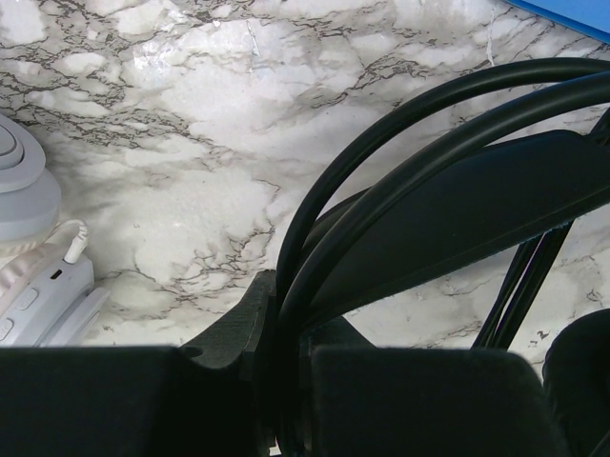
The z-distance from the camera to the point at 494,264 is 0.264 m.
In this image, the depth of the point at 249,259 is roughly 0.250 m.
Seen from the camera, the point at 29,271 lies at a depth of 0.185 m.
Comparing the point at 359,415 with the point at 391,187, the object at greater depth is the point at 391,187.
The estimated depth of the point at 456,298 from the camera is 0.275 m.
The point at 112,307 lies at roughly 0.260 m from the camera.
